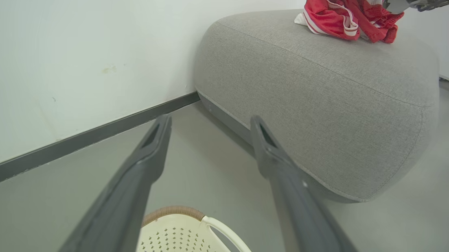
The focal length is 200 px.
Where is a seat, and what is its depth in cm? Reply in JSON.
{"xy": [314, 81], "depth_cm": 38.2}
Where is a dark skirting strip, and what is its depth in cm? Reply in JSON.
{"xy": [69, 144], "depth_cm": 51.9}
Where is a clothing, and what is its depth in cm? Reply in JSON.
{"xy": [334, 12], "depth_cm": 42.1}
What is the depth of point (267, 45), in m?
0.443
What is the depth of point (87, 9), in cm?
39.0
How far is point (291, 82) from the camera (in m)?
0.408
